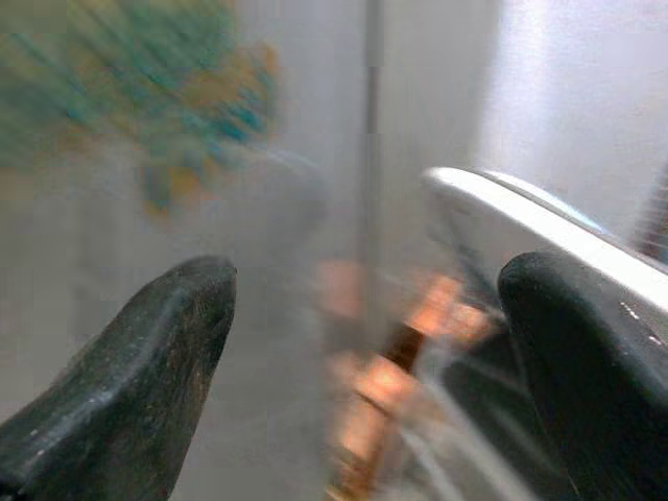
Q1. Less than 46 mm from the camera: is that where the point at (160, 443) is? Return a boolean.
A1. false

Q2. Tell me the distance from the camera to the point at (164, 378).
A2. ~66 mm

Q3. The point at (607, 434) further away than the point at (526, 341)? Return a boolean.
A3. false

